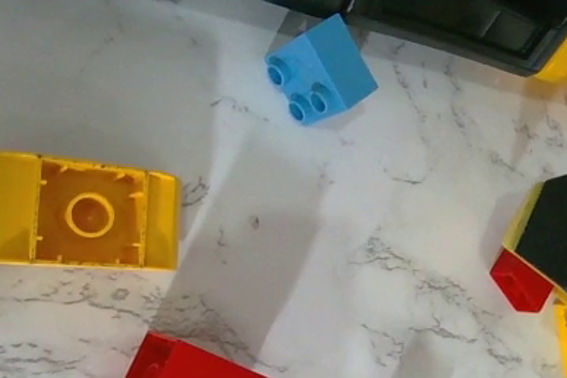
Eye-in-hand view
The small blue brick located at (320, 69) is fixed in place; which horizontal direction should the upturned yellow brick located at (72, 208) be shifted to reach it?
Right
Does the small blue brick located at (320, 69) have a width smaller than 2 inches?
Yep
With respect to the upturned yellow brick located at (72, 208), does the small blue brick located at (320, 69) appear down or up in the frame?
Up
